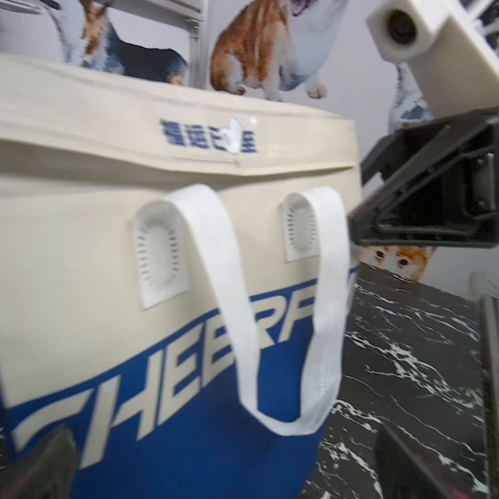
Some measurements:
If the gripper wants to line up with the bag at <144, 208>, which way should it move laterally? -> left
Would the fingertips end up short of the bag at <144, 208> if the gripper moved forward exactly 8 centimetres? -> no
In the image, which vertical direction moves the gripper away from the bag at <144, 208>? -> down
